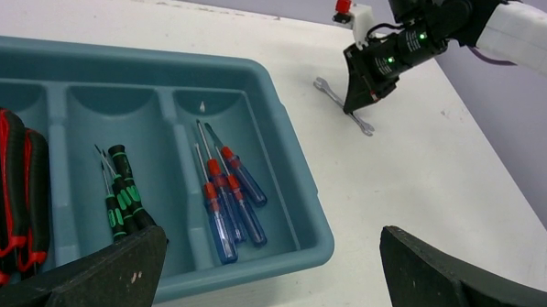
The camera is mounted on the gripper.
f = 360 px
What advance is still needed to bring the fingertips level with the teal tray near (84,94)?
27 cm.

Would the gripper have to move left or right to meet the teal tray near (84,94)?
Left.

